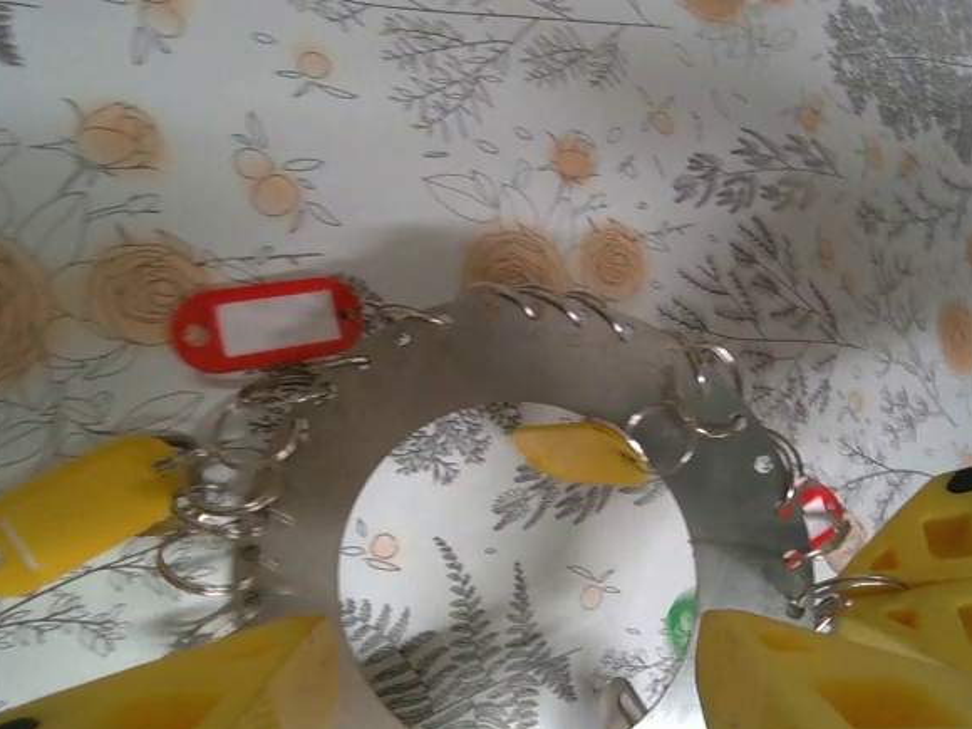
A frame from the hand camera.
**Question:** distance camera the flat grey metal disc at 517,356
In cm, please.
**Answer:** Maybe 16.1cm.

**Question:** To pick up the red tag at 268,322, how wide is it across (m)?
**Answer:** About 0.022m.

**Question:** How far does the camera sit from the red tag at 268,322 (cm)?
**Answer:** I'd estimate 17.5cm.

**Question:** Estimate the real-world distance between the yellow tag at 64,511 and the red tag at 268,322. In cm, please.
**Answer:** Roughly 6.6cm in a straight line.

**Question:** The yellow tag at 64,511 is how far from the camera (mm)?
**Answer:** It's roughly 142mm from the lens.

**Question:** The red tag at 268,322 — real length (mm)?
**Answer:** That's around 49mm.

